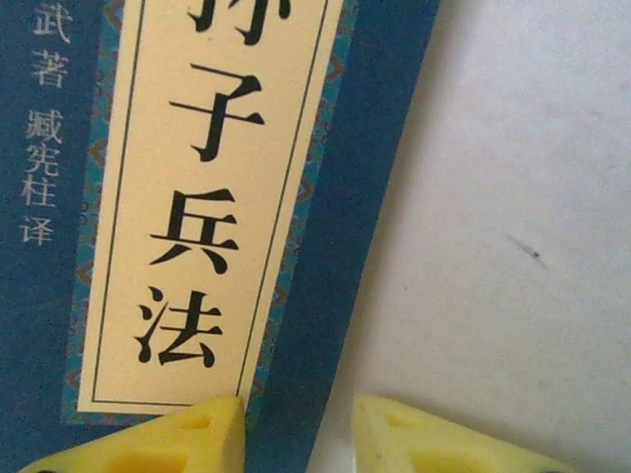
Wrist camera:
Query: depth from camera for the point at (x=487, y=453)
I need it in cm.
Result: around 7.0 centimeters
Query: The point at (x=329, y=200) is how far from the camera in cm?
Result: around 8.8 centimeters
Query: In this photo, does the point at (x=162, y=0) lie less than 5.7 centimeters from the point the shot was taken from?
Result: no
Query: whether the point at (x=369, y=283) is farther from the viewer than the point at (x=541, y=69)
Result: yes
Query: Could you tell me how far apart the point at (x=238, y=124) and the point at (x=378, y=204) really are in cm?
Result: around 2.9 centimeters
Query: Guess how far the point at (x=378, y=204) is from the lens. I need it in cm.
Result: around 9.0 centimeters
